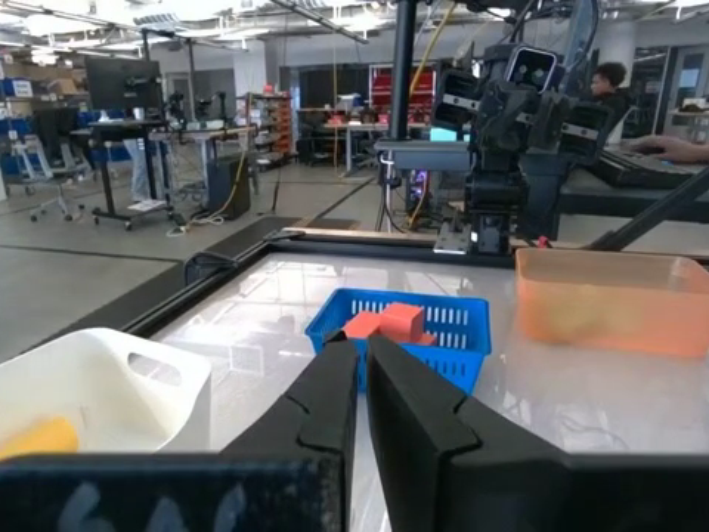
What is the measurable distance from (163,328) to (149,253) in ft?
9.977

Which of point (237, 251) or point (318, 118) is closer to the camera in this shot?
point (237, 251)

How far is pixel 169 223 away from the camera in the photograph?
395.8 cm

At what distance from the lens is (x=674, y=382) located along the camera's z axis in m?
0.426

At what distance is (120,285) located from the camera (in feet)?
9.089

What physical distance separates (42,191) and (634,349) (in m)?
5.937

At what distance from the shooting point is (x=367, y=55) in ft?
15.834

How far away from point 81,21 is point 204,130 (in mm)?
1758

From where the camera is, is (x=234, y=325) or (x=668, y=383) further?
(x=234, y=325)

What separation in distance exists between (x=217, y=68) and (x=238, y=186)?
1463 millimetres

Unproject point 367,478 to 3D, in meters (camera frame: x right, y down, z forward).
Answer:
(0.007, 0.134, 0.302)

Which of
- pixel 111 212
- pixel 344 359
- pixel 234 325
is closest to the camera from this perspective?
pixel 344 359

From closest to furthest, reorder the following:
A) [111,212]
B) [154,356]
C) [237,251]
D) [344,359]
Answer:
[344,359], [154,356], [237,251], [111,212]

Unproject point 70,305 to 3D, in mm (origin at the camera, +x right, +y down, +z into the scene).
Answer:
(-1598, 219, 2551)

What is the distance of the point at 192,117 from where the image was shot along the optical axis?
4.847m

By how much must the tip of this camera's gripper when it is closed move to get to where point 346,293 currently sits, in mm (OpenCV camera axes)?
(-11, 8, 381)

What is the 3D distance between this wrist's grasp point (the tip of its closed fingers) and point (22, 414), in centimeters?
31.3

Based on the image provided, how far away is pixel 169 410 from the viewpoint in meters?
0.355

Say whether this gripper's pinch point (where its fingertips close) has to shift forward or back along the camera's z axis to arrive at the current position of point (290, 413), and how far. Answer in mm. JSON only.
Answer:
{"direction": "back", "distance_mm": 42}

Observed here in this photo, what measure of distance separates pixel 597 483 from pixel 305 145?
5306mm

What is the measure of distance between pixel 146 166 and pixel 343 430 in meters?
5.040

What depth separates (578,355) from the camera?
46.8 centimetres

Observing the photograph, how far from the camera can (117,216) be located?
392.7cm

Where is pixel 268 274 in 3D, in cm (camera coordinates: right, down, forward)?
(-11.6, 1.1, 62.6)

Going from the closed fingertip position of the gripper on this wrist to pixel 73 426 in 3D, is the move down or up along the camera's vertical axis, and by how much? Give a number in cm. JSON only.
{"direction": "down", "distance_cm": 9.8}

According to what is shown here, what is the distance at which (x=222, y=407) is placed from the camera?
0.368 m

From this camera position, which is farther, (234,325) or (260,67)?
(260,67)
